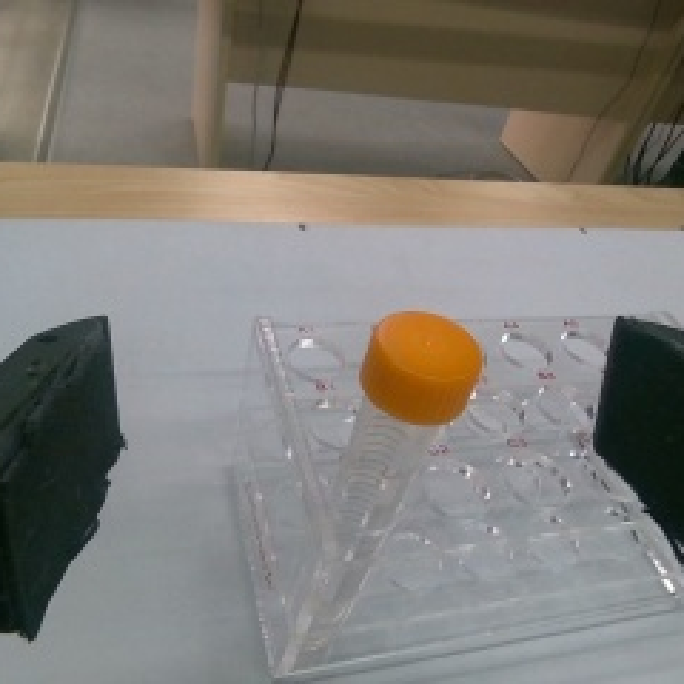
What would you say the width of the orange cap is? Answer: Just about 0.02 meters.
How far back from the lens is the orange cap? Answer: The depth is 0.11 meters.
